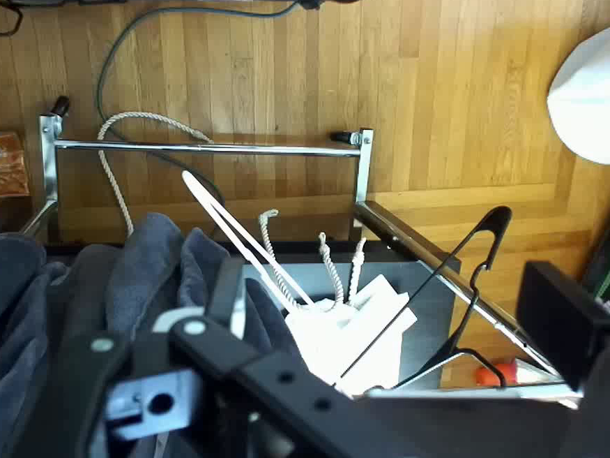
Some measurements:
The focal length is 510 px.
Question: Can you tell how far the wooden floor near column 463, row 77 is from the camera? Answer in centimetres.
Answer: 132.7 centimetres

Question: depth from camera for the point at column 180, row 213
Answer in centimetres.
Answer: 125.5 centimetres

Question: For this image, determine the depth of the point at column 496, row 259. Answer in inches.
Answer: 59.1 inches

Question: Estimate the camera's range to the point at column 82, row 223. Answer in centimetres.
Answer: 120.2 centimetres

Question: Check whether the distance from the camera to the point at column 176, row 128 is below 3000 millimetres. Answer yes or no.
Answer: yes

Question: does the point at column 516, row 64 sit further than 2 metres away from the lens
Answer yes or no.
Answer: no

